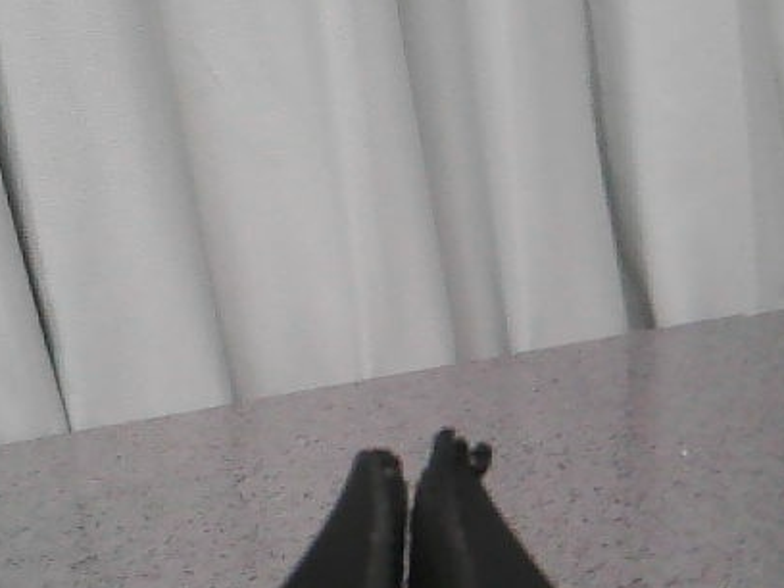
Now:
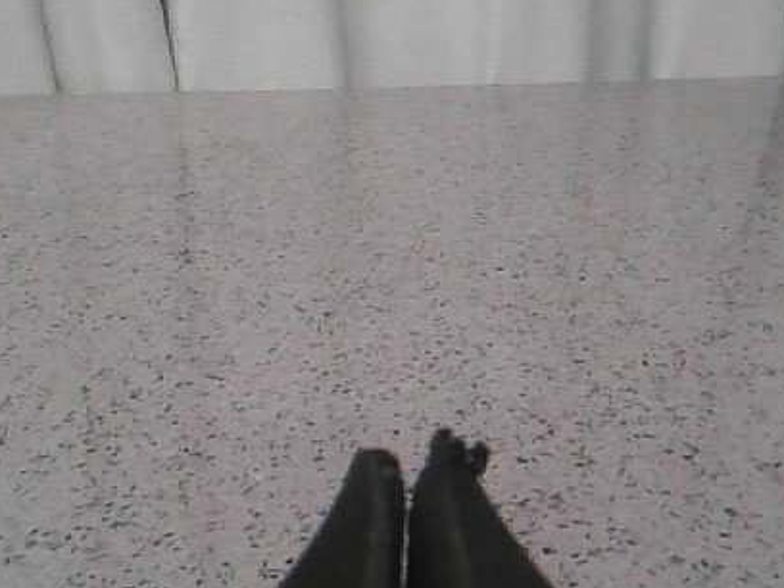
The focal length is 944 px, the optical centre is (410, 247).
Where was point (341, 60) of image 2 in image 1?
[226, 378]
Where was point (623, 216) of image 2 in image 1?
hidden
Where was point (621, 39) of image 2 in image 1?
[480, 320]
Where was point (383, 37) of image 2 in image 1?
[264, 350]
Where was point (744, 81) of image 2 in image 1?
[594, 344]
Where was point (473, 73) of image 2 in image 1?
[351, 372]
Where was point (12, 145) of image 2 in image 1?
out of view
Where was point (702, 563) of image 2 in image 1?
out of view
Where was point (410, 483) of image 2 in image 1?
on the gripper
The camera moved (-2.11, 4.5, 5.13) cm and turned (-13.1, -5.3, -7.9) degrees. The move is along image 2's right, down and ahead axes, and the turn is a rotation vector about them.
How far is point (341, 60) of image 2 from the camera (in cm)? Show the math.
Match in image 1: (226, 378)
Lens distortion: small
With the camera's turn undone = (226, 378) rotated by (13.1, 5.3, 7.9) degrees = (315, 141)
Shift in y = 141 - 60 = 81 px
Pixels from centre = 141 - 247 = -106 px
Depth = (focal length × move down - pixels from centre × move ahead) / shift = (944 × 4.5 - (-106) × 5.13) / 81 = (4248 - (-543.78)) / 81 = 4791.78 / 81 = 59.2 cm
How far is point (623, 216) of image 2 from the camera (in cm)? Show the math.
Match in image 1: hidden, so can't triangulate
Estimated depth ≈ 41.7 cm
